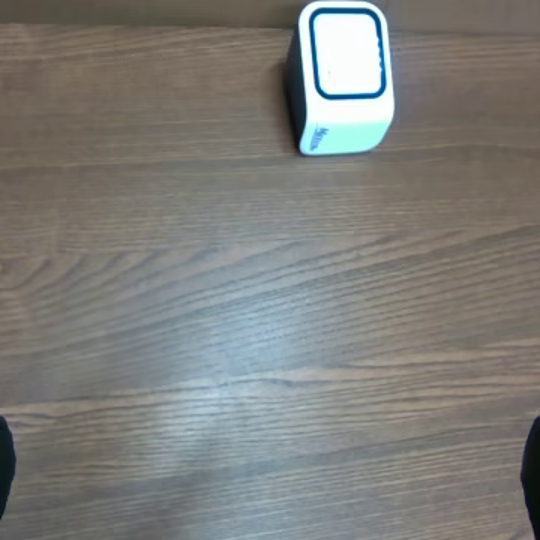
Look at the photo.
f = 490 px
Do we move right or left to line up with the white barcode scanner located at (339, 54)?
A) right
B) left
A
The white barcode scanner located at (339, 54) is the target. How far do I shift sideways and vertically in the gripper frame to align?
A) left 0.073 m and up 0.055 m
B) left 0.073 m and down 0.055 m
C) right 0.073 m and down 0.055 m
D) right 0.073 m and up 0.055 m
D
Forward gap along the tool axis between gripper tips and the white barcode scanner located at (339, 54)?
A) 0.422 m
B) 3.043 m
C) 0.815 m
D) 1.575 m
A
